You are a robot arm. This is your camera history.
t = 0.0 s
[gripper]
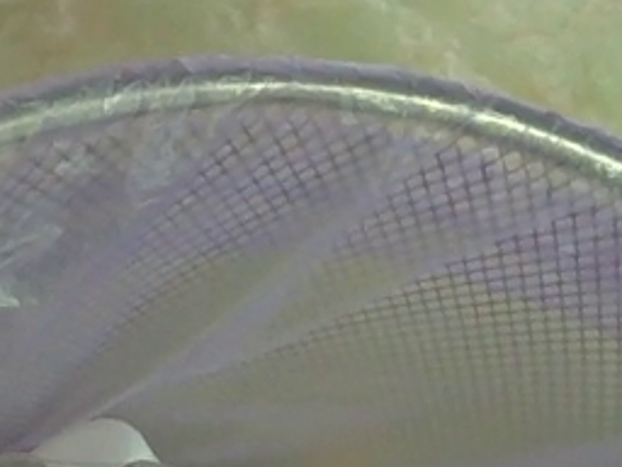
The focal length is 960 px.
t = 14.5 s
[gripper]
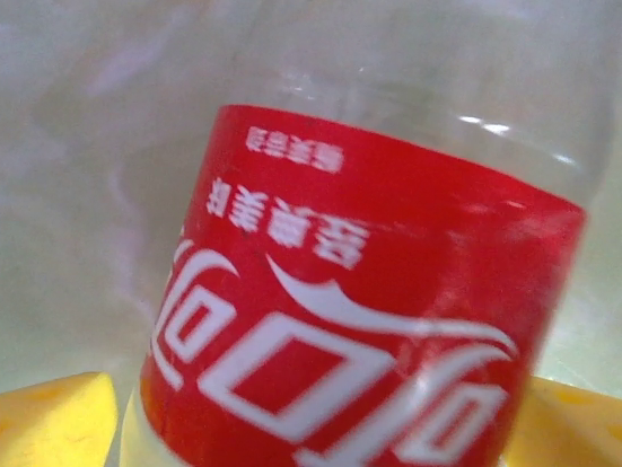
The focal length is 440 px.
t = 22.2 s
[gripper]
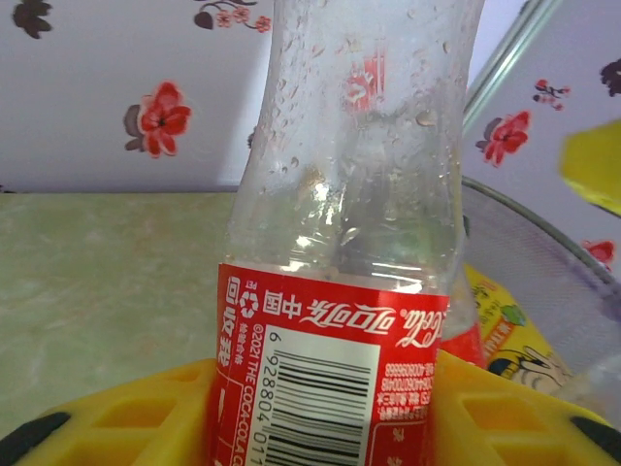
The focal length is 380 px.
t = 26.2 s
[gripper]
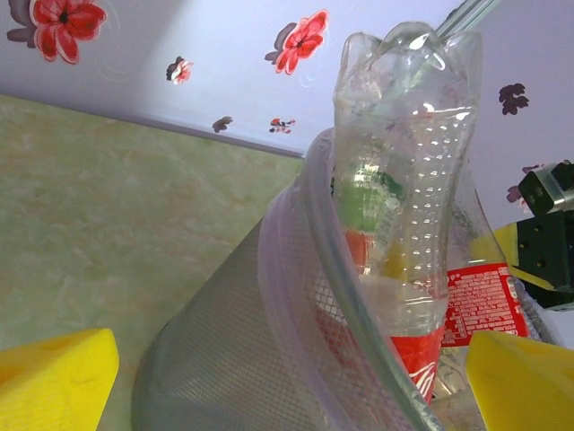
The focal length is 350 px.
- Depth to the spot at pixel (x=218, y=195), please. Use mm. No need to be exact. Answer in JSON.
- {"answer_mm": 566}
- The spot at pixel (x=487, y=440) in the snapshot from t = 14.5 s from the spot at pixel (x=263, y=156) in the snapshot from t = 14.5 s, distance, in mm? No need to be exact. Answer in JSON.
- {"answer_mm": 57}
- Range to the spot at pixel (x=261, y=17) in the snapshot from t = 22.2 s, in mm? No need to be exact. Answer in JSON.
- {"answer_mm": 490}
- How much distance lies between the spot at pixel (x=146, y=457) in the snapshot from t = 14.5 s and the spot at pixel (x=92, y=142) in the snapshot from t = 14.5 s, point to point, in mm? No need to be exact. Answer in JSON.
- {"answer_mm": 72}
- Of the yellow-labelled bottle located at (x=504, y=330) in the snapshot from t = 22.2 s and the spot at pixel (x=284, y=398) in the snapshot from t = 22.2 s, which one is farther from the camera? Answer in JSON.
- {"answer": "yellow-labelled bottle located at (x=504, y=330) in the snapshot from t = 22.2 s"}
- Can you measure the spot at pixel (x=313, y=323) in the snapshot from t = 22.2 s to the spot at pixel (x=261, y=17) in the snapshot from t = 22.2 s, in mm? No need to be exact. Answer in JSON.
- {"answer_mm": 523}
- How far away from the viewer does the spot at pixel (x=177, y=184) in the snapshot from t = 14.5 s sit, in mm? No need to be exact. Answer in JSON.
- {"answer_mm": 107}
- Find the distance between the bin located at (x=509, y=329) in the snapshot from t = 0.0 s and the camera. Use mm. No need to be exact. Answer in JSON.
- {"answer_mm": 195}
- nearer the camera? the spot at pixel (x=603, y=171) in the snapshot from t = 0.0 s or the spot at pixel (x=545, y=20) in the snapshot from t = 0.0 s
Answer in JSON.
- {"answer": "spot at pixel (x=603, y=171) in the snapshot from t = 0.0 s"}
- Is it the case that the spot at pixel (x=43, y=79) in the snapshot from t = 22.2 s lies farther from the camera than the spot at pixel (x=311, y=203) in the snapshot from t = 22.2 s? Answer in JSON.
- {"answer": true}
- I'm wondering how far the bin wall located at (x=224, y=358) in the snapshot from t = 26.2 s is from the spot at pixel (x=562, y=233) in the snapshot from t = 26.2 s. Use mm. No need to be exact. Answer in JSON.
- {"answer_mm": 261}
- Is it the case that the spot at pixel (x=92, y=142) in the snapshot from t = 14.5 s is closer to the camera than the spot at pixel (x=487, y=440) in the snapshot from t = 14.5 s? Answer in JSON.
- {"answer": false}
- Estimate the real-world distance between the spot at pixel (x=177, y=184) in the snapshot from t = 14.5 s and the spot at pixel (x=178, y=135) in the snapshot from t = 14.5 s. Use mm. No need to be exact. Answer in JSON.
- {"answer_mm": 12}
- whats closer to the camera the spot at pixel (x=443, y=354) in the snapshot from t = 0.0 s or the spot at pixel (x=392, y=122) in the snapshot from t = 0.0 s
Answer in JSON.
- {"answer": "spot at pixel (x=392, y=122) in the snapshot from t = 0.0 s"}
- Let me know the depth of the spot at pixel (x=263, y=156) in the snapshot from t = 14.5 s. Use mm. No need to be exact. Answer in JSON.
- {"answer_mm": 67}
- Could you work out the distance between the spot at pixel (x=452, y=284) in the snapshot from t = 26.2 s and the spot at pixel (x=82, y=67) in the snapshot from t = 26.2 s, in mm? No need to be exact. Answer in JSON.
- {"answer_mm": 497}
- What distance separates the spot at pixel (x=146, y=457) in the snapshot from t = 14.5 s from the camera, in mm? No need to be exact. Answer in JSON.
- {"answer_mm": 74}
